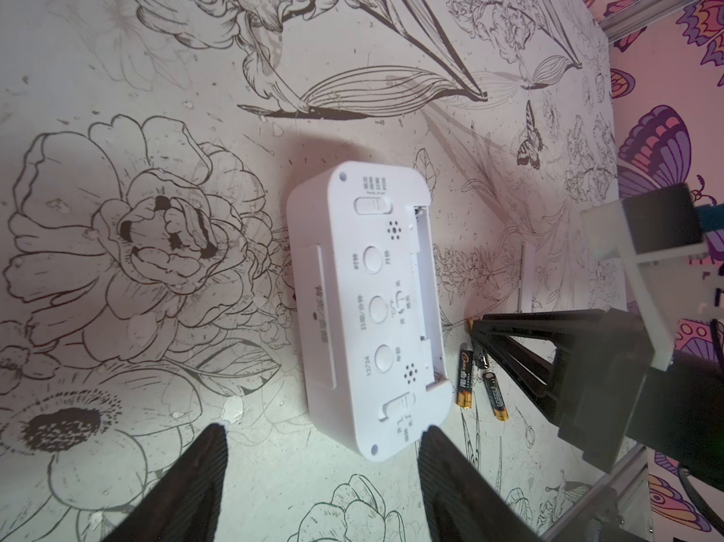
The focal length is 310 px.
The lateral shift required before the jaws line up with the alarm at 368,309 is 2.1 centimeters to the right.
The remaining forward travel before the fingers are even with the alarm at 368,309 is 6.1 centimeters.
